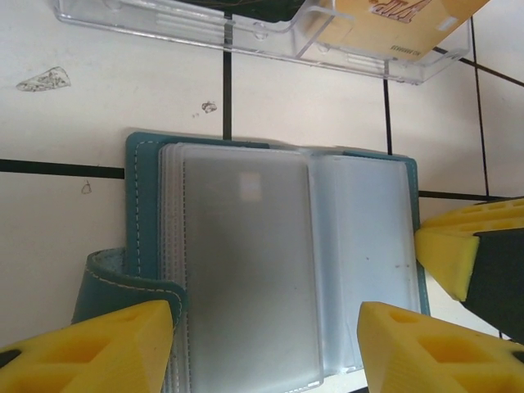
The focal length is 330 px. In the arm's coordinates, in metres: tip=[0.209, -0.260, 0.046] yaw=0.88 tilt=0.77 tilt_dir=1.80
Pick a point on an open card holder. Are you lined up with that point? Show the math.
Open card holder: pixel (246, 246)
Spot straight below the gripper: (226, 301)
Error right in the picture ≈ 0.008 m
Error up in the picture ≈ 0.020 m
Picture right, in the arm's axes = (cos(yaw), sin(yaw)) = (cos(0.88), sin(0.88)) = (0.637, 0.771)
Picture up, in the arm's axes = (-sin(yaw), cos(yaw)) = (-0.771, 0.637)
Move = error right × picture right + error up × picture up = 0.008 × (0.637, 0.771) + 0.020 × (-0.771, 0.637) = (-0.010, 0.019) m
Target = tip + move = (0.209, -0.260) + (-0.010, 0.019) = (0.199, -0.241) m
Length of the move = √((-0.010)² + 0.019²) = 0.021 m
Lined up (within 0.02 m)? 0.021 ≥ 0.02, so no
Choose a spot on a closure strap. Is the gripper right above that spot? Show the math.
Closure strap: pixel (124, 288)
Spot straight below the gripper: (226, 301)
Error right in the picture ≈ -0.036 m
Error up in the picture ≈ 0.009 m
Picture right, in the arm's axes = (cos(yaw), sin(yaw)) = (cos(0.88), sin(0.88)) = (0.637, 0.771)
Picture up, in the arm's axes = (-sin(yaw), cos(yaw)) = (-0.771, 0.637)
Move = error right × picture right + error up × picture up = -0.036 × (0.637, 0.771) + 0.009 × (-0.771, 0.637) = (-0.030, -0.022) m
Target = tip + move = (0.209, -0.260) + (-0.030, -0.022) = (0.179, -0.282) m
Length of the move = √((-0.030)² + (-0.022)²) = 0.037 m
Lined up (within 0.02 m)? 0.037 ≥ 0.02, so no
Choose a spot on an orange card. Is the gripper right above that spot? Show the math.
Orange card: pixel (401, 16)
Spot straight below the gripper: (226, 301)
Error right in the picture ≈ 0.084 m
Error up in the picture ≈ 0.132 m
Picture right, in the arm's axes = (cos(yaw), sin(yaw)) = (cos(0.88), sin(0.88)) = (0.637, 0.771)
Picture up, in the arm's axes = (-sin(yaw), cos(yaw)) = (-0.771, 0.637)
Move = error right × picture right + error up × picture up = 0.084 × (0.637, 0.771) + 0.132 × (-0.771, 0.637) = (-0.048, 0.149) m
Target = tip + move = (0.209, -0.260) + (-0.048, 0.149) = (0.161, -0.111) m
Length of the move = √((-0.048)² + 0.149²) = 0.157 m
Lined up (within 0.02 m)? 0.157 ≥ 0.02, so no
